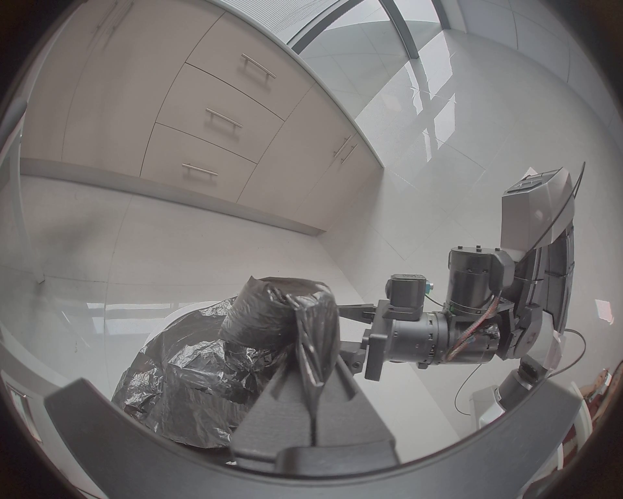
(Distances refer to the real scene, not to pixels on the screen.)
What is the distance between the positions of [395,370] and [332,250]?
934mm

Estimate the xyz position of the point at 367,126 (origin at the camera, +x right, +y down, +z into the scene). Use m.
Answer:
(0.485, -1.063, 1.206)

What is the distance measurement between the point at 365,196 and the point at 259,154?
32.59 inches

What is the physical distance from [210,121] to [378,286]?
125.1 cm

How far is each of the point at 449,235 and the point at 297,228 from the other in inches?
40.04

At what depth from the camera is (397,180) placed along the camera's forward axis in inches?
41.05

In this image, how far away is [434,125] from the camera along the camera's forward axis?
2.800ft

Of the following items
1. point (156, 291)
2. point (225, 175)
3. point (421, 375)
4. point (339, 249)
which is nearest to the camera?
point (156, 291)

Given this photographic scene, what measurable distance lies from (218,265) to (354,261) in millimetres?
916

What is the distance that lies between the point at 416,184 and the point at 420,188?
40mm

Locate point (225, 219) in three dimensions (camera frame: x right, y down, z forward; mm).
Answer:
(-449, -167, 828)

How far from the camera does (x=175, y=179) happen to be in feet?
1.765

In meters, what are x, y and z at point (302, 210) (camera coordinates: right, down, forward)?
(-0.049, -0.261, 1.066)

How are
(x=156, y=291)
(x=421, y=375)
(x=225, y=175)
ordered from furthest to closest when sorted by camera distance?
(x=421, y=375)
(x=225, y=175)
(x=156, y=291)

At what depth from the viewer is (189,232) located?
599mm

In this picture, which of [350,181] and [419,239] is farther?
[350,181]

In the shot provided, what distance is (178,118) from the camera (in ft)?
1.269

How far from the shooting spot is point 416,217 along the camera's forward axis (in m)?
0.954

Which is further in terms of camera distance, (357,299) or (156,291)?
(357,299)

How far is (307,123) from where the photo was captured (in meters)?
0.648

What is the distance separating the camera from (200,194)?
0.689 meters

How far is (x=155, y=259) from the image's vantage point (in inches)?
16.62
